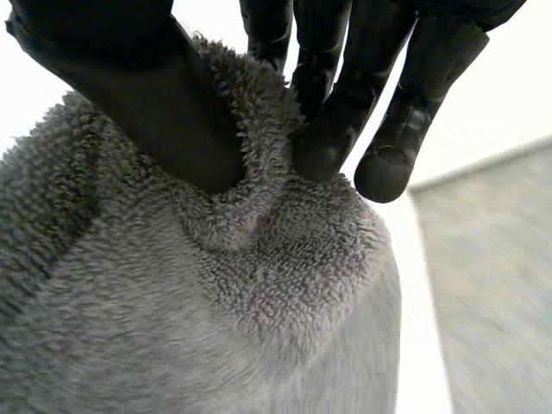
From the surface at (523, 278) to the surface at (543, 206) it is 15.3cm.
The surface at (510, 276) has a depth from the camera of 60.6cm.
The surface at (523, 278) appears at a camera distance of 59.1cm.
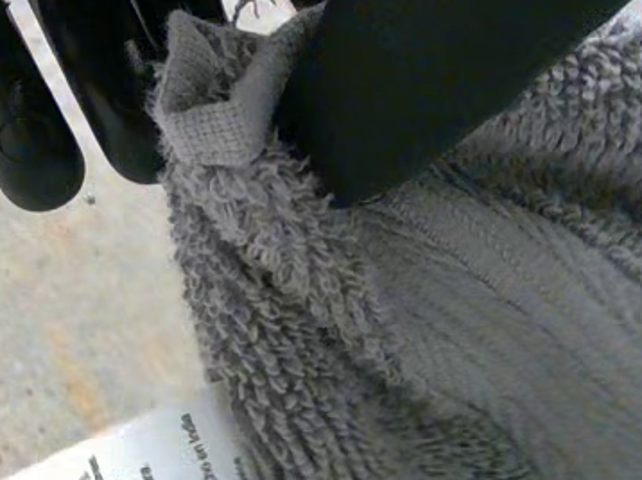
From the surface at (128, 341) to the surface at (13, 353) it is 9.4cm.
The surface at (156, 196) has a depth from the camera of 59.9cm.
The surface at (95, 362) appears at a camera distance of 54.4cm.
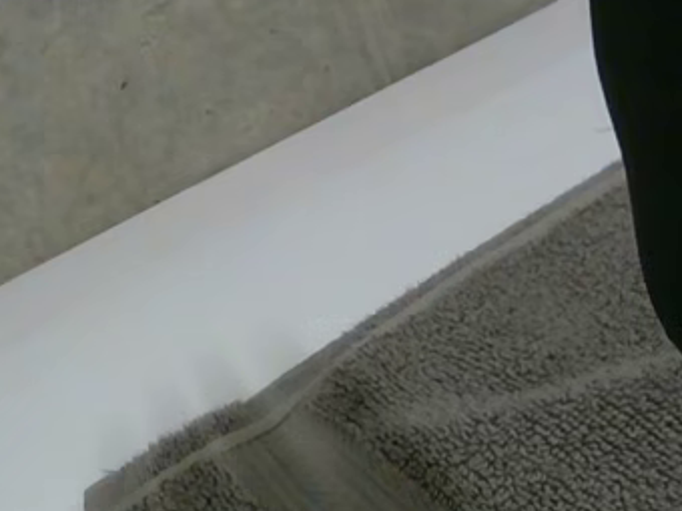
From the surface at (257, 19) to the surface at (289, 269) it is 27.7cm.
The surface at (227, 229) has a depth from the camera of 55.3cm.
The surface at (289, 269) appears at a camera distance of 46.6cm.
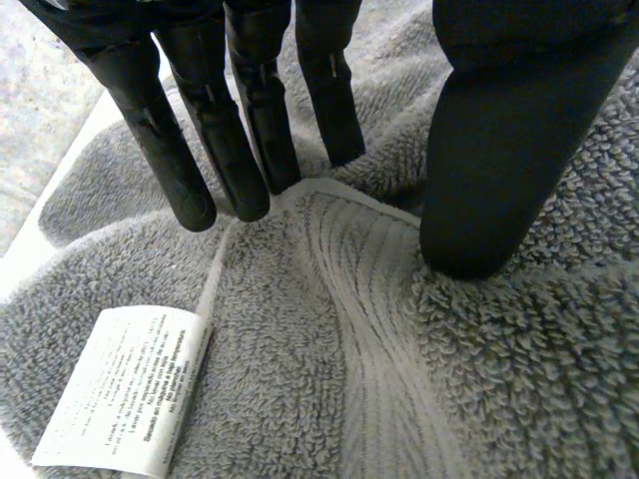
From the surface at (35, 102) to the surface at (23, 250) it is 20.7cm.
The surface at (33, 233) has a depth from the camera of 48.6cm.
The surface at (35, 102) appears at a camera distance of 52.4cm.
